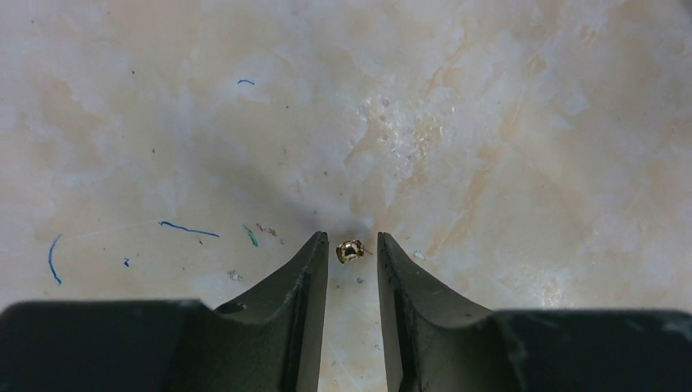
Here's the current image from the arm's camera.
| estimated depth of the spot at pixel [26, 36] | 5.1 inches |
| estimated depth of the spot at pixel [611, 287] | 7.4 inches |
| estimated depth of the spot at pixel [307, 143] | 6.0 inches |
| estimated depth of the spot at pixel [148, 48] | 5.4 inches |
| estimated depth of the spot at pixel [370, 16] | 5.8 inches |
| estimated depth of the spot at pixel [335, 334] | 6.6 inches |
